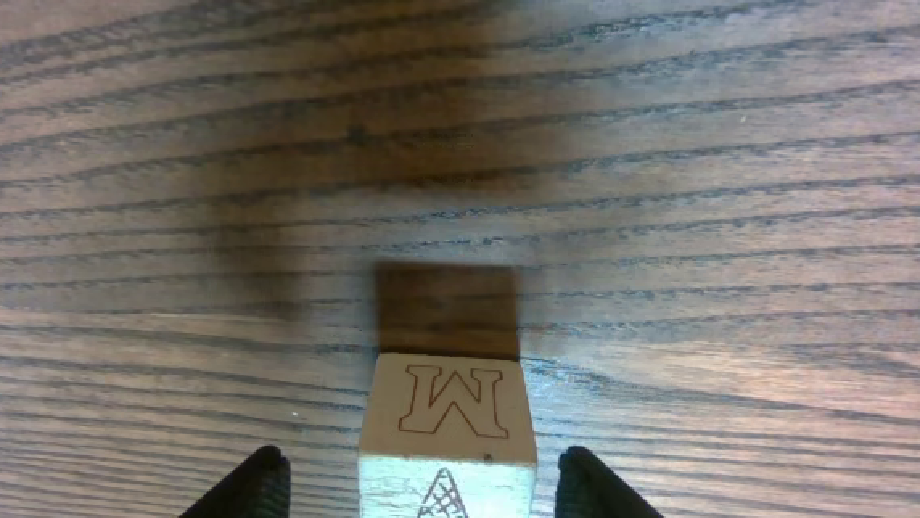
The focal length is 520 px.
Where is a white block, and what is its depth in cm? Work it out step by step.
Location: (447, 436)
Endpoints: (358, 455), (535, 467)
Apparent size = sqrt((535 - 358)**2 + (467 - 455)**2) = 177 px
Real size ~ 2.9 cm
Depth = focal length * real size / apparent size = 520 * 2.9 / 177 = 8.5 cm
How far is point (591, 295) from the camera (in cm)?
10.3
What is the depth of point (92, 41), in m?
0.088
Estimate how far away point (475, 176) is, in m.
0.094
